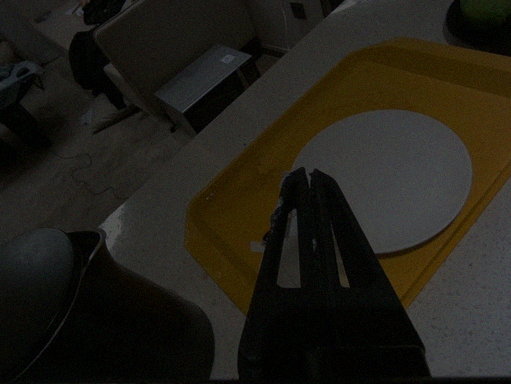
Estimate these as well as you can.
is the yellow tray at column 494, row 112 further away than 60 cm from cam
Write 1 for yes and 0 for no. 0
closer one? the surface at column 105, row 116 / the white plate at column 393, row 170 the white plate at column 393, row 170
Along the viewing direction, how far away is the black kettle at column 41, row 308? about 22.5 cm
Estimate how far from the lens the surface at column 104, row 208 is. about 173.9 cm
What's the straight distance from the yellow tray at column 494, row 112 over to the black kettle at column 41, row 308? about 48.7 cm
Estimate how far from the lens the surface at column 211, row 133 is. about 56.2 cm
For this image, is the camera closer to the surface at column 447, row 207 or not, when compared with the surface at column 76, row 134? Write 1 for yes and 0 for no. 1
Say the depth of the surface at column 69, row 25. about 243.3 cm
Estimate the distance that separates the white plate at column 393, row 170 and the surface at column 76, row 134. about 232.7 cm
